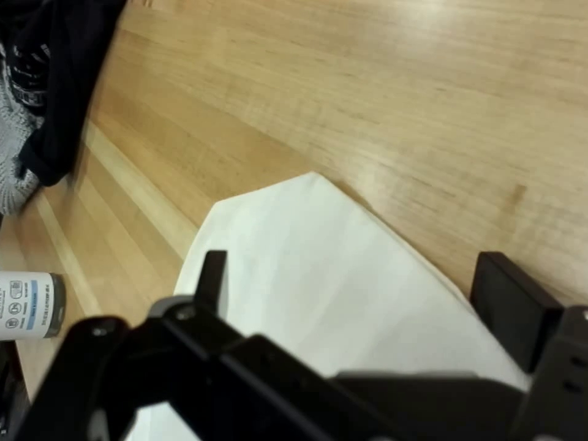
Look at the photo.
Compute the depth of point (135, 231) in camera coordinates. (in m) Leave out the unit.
0.37
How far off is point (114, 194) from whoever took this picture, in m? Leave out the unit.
0.41
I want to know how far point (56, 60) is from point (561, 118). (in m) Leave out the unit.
0.48
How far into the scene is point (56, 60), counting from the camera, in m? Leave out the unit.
0.46
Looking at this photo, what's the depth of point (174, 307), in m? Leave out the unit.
0.11
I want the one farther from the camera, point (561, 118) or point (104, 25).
point (104, 25)
